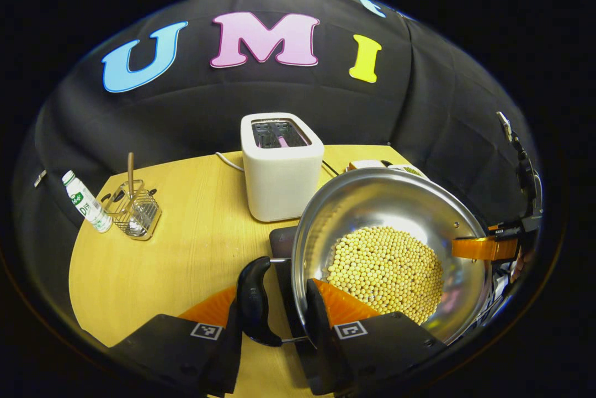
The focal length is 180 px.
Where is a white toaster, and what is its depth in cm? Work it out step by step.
Position in the image: (272, 199)
Edge pixels: (244, 169), (321, 160)
Span in pixels = √((321 − 244)² + (169 − 160)²) = 78 px
True span ≈ 11.5 cm
Depth = focal length × true span ÷ span in pixels = 180 × 11.5 ÷ 78 = 26.5 cm
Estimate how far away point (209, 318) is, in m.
0.073
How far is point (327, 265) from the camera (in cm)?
17.4
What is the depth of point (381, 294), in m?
0.142
